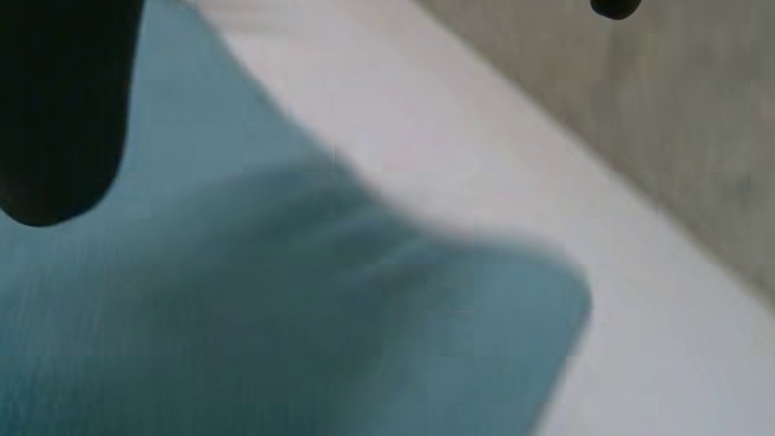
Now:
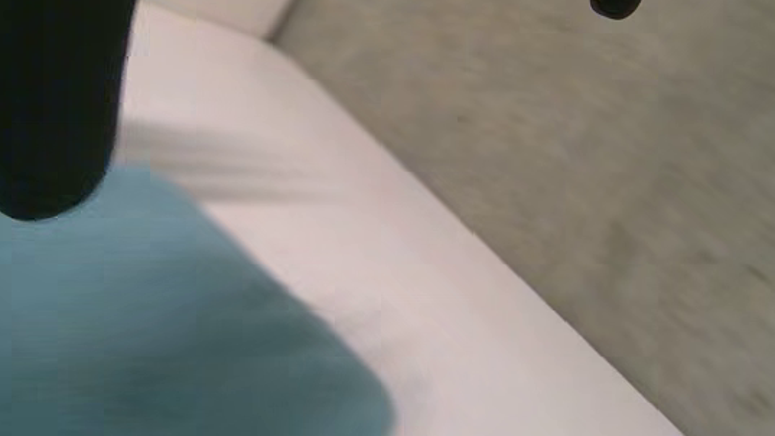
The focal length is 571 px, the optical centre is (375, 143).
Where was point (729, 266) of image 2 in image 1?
[727, 60]
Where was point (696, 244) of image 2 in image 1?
[695, 42]
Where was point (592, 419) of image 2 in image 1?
[582, 205]
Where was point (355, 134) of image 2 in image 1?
out of view
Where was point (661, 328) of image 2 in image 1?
[657, 127]
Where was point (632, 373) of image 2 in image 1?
[628, 172]
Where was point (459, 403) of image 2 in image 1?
[449, 184]
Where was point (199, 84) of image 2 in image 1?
out of view
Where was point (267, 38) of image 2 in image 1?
out of view
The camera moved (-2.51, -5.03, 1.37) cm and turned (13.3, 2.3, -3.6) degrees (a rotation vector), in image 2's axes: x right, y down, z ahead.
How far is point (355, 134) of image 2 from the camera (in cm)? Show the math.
In image 1: out of view, so can't triangulate
Depth by eye ≈ 76.6 cm
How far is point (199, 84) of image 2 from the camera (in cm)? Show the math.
In image 1: out of view, so can't triangulate
Depth by eye ≈ 59.8 cm
